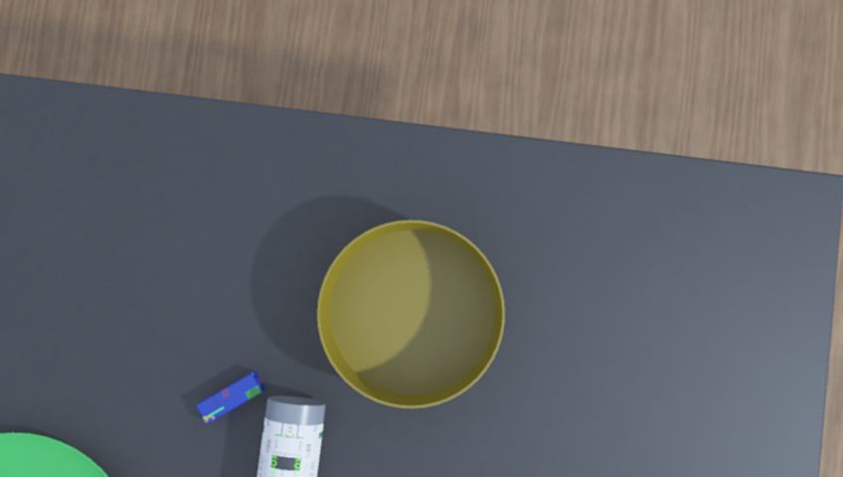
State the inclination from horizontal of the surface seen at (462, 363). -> 0°
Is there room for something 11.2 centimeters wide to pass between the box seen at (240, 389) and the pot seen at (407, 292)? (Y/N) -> N
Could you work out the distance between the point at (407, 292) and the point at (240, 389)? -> 15.4 centimeters
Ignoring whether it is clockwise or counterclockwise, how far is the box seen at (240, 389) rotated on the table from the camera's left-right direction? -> 30°
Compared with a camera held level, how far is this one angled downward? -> 86°
